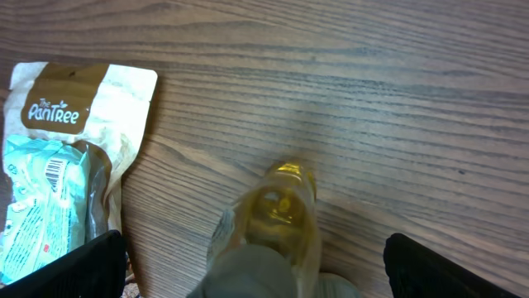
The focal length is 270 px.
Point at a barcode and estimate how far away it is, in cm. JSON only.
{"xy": [54, 172], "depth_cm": 19.7}
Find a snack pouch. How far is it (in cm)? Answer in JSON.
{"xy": [76, 108], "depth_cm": 21.8}
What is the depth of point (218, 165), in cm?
23.8
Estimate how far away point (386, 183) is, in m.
0.21
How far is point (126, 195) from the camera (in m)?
0.26
